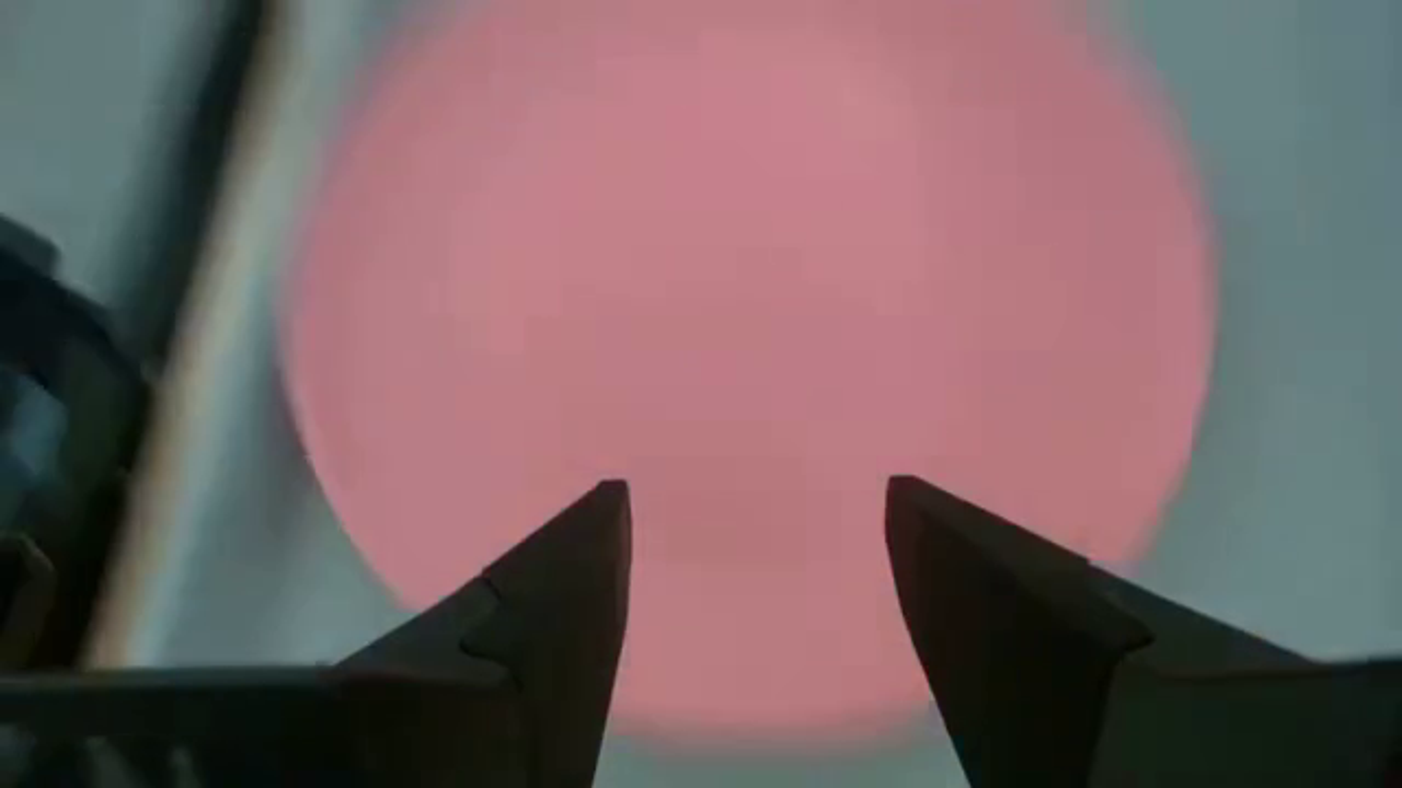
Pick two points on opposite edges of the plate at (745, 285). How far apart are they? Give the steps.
Actual size ≈ 25.1 cm
Edge pixels: (288, 367), (1208, 367)
Size in pixels = 1208 - 288 = 920 px
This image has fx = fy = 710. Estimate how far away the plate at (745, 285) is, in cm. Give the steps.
Distance from the camera = focal length · actual size / size in pixels = 710 · 25.1 / 920 = 19.4 cm
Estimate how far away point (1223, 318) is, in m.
0.200
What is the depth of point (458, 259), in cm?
21.3
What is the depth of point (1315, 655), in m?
0.174
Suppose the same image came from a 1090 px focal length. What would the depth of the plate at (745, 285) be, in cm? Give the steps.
Distance from the camera = focal length · actual size / size in pixels = 1090 · 25.1 / 920 = 29.7 cm
